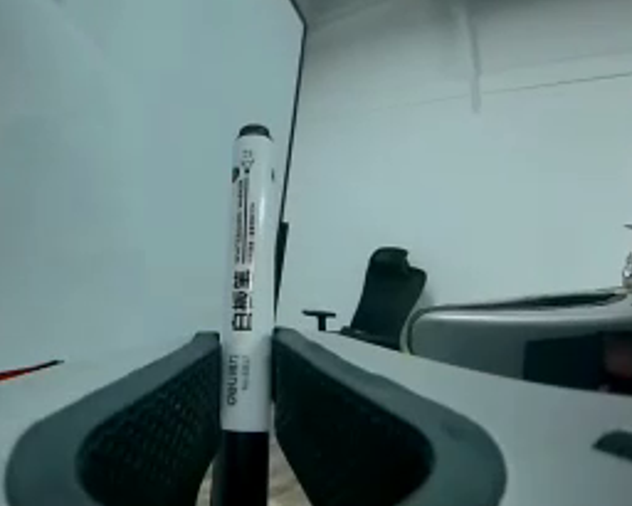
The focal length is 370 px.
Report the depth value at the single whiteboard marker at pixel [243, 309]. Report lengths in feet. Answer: 0.4
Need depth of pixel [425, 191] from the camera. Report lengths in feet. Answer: 7.9
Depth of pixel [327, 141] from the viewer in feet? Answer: 9.3
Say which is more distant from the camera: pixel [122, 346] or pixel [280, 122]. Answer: pixel [280, 122]
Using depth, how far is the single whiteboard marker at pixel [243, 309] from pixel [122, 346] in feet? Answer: 1.4
